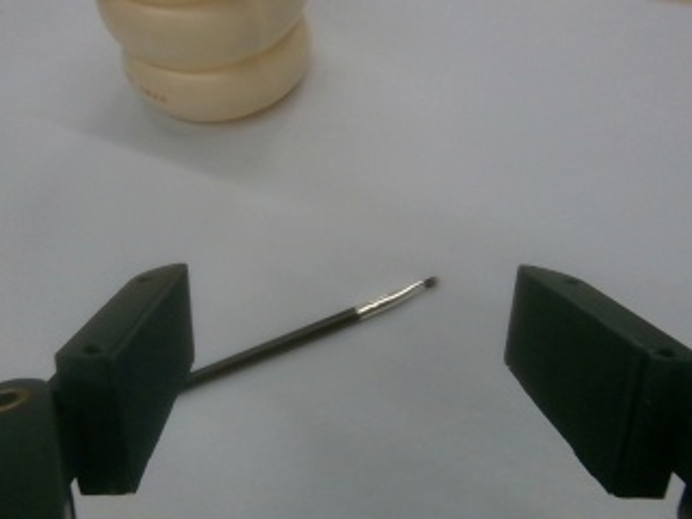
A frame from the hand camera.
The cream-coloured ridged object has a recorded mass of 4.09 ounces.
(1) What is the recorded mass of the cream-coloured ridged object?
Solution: Its recorded mass is 4.09 ounces.
(2) Estimate the real-world distance between the pen near <314, 327> and the surface at <422, 273>. Report lengths in cm. Tell me briefly.
Solution: Just about 5.2 centimetres.
(3) the depth at the pen near <314, 327>, in cm? Tell me briefly.
Solution: About 18.3 centimetres.
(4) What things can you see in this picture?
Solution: There is a thin dark-handled brush, part of a cream-coloured rounded object with ridges, and two black gripper fingers, all against a pale surface.
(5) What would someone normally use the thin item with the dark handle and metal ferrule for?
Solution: It looks like a fine brush, normally used for applying paint or makeup in small, precise strokes.
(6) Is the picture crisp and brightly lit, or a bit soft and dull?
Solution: It is a bit soft and grainy, with dull, muted lighting.
